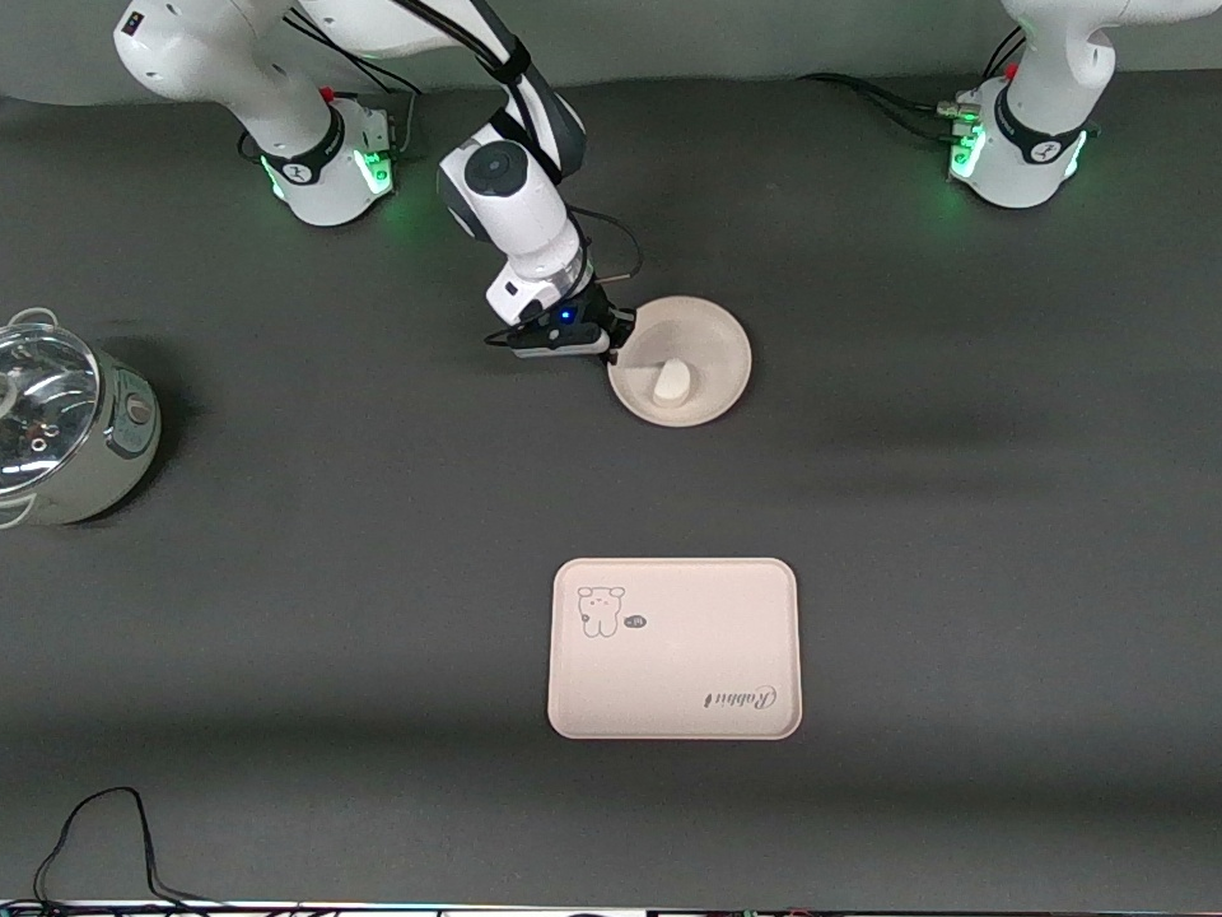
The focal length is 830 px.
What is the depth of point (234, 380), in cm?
118.2
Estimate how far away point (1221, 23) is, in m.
1.240
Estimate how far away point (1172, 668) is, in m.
0.989
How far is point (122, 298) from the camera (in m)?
1.239
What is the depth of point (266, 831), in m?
0.972
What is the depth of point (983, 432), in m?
1.105
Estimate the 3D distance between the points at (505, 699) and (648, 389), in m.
0.448
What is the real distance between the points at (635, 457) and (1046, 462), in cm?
54.0
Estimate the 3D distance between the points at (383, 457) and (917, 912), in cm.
85.7
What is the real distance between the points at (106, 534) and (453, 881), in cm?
65.7
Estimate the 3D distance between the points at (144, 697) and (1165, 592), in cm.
127.1
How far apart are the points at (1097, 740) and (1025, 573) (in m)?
0.204
